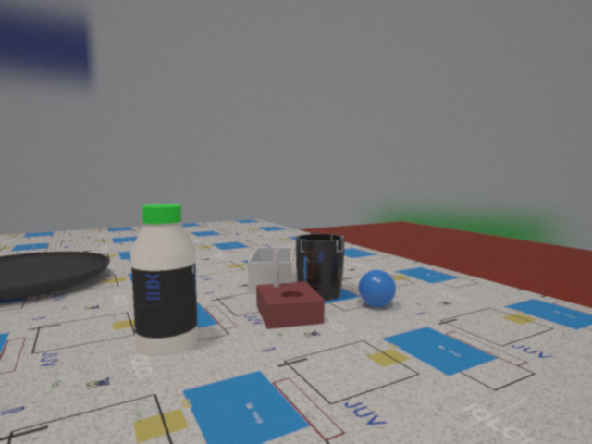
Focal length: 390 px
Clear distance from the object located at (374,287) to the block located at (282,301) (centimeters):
5.1
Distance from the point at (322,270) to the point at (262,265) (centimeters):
7.5
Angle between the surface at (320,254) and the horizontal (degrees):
89
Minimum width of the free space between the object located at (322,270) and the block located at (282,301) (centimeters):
0.5
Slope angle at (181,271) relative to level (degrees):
90
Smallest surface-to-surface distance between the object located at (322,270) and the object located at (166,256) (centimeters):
13.6
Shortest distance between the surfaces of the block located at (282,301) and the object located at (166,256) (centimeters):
6.2
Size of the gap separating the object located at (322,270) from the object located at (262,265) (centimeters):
0.5
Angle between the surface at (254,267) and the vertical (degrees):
0
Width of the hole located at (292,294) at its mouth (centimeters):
2.2
